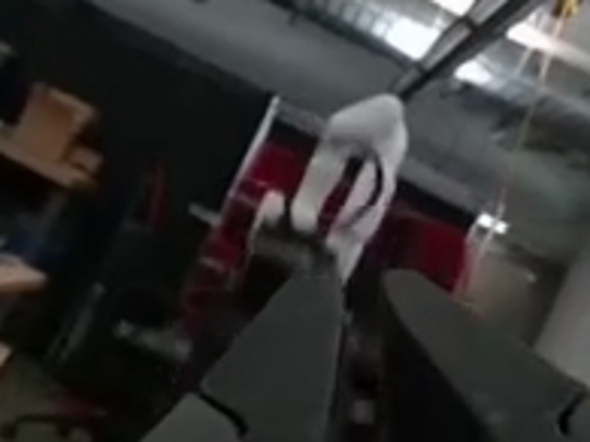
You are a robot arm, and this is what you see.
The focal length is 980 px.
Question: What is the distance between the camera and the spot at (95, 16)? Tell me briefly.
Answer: The spot at (95, 16) sits 4958 millimetres from the camera.

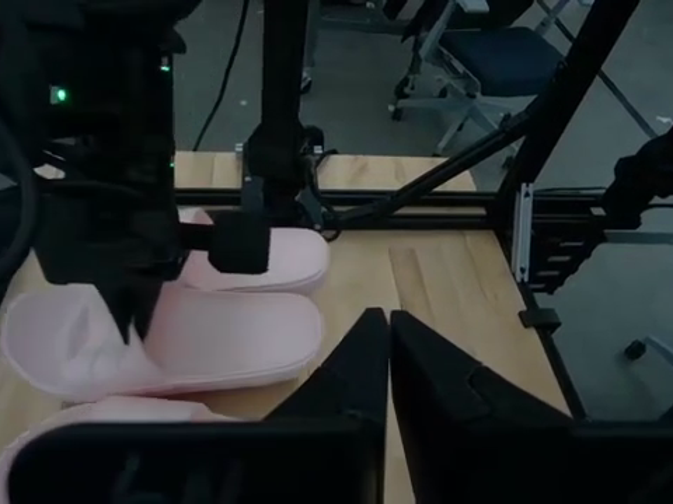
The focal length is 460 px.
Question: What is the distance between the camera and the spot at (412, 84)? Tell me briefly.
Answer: The spot at (412, 84) sits 2641 millimetres from the camera.

